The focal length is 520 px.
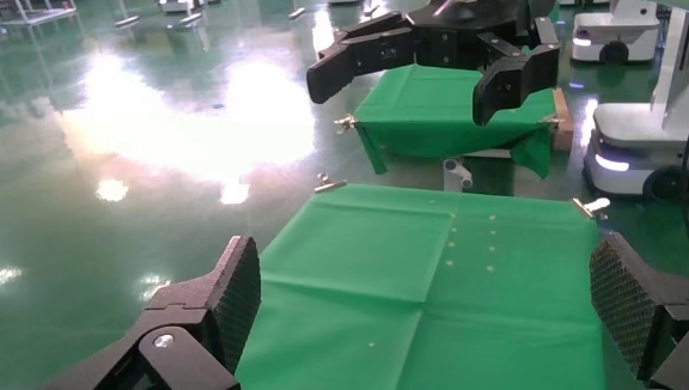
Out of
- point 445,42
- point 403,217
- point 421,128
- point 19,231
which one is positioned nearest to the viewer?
point 445,42

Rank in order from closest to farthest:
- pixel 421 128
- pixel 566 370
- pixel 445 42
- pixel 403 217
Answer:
pixel 445 42, pixel 566 370, pixel 403 217, pixel 421 128

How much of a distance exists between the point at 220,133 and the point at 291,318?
2299 millimetres

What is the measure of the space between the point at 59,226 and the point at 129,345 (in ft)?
7.82

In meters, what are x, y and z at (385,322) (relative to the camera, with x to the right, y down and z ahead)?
(0.060, 0.185, 0.743)

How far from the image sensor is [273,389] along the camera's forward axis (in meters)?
0.66

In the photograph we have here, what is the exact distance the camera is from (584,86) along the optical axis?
10.496 feet

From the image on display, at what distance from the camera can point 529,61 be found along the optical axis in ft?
0.92

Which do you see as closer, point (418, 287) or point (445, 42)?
point (445, 42)

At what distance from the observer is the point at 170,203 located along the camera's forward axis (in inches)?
91.23

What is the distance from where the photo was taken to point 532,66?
0.932 feet

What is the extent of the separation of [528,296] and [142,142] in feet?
8.26

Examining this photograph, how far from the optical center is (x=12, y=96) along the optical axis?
3.56 metres

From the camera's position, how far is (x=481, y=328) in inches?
28.35

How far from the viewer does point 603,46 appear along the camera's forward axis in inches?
140.85

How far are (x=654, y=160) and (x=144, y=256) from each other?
1946 mm

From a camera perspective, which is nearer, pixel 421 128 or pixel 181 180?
pixel 421 128

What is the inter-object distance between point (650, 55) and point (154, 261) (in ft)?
11.43

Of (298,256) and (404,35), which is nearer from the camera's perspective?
(404,35)

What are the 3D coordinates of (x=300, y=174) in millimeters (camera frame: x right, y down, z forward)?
(-200, -96, 2501)

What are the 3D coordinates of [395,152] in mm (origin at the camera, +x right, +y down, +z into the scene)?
(146, -119, 1474)

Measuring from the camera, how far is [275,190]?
2381mm

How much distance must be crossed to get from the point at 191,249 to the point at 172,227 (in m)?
0.18
